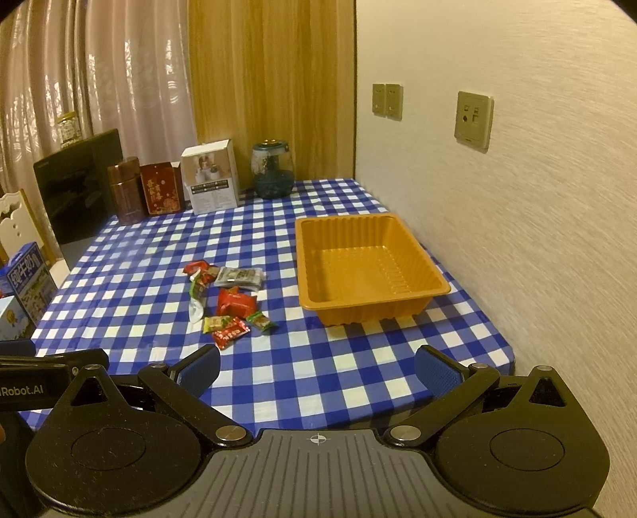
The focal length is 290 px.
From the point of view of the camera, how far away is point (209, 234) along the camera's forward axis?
2.307ft

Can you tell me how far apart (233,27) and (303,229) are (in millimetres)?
668

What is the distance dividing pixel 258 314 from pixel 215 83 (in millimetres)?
714

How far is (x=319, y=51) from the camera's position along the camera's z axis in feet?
2.380

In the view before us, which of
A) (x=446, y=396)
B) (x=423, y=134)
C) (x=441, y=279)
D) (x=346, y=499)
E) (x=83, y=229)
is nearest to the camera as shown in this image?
(x=346, y=499)

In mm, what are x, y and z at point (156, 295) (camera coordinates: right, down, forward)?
(-306, 39, 519)

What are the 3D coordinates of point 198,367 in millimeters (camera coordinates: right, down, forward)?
(-42, 33, 98)

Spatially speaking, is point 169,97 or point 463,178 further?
point 169,97

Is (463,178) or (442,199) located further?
(442,199)

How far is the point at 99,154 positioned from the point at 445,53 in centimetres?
112.8

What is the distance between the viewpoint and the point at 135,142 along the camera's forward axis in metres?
1.429

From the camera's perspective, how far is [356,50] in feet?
2.424

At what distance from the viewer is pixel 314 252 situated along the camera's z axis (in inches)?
23.98

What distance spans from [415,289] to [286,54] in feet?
2.504

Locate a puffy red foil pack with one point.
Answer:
(235, 301)

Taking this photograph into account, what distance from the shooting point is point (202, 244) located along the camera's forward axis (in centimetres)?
66.6

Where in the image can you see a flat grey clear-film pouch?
[240,277]

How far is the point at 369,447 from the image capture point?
5.4cm

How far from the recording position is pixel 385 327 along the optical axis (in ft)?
1.426
